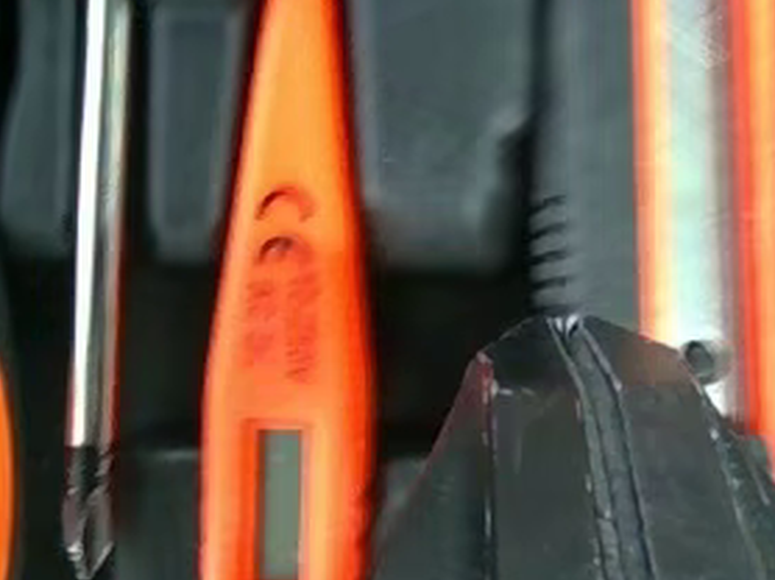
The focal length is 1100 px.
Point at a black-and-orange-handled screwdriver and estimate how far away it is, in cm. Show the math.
Position in the image: (288, 380)
Edges: (212, 336), (368, 342)
Apparent size = √((368 − 212)² + (342 − 336)²) = 156 px
Real size ≈ 1.5 cm
Depth = focal length × real size / apparent size = 1100 × 1.5 / 156 = 10.6 cm
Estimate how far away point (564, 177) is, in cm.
10.8
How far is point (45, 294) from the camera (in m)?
0.11
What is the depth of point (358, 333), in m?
0.11
